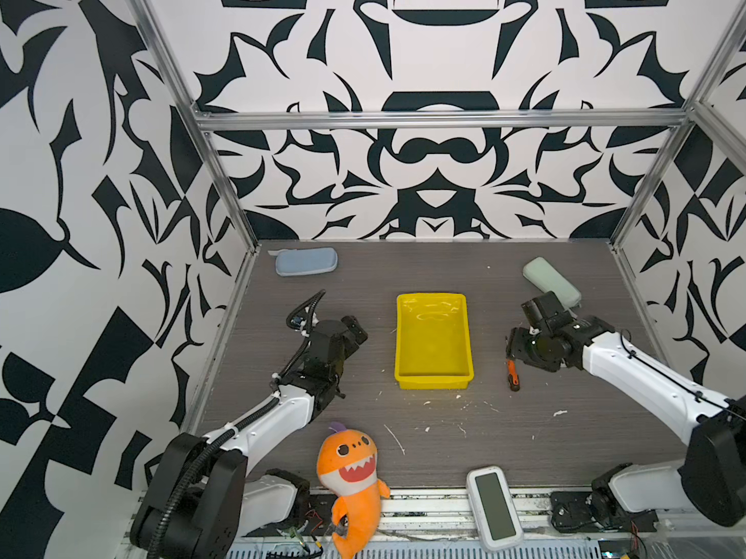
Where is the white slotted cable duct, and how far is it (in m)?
(328, 556), 0.713 m
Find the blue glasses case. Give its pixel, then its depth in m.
(305, 261), 1.146 m
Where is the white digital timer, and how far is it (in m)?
(500, 527), 0.700 m
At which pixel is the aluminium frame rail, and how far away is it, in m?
(201, 120), 0.939 m
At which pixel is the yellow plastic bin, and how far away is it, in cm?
(433, 350), 99.3 cm
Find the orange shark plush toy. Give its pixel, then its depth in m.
(347, 462), 0.738 m
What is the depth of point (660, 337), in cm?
107.3
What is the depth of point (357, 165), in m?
1.080
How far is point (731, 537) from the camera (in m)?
0.730
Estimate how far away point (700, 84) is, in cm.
88.8
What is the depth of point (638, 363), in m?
0.531
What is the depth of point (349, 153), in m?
1.044
